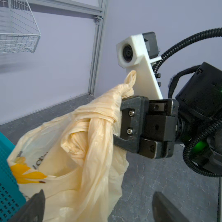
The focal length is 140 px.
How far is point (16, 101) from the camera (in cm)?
57.5
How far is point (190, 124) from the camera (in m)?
0.214
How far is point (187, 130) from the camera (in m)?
0.216
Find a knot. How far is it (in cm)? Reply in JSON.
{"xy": [98, 116], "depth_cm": 13.2}
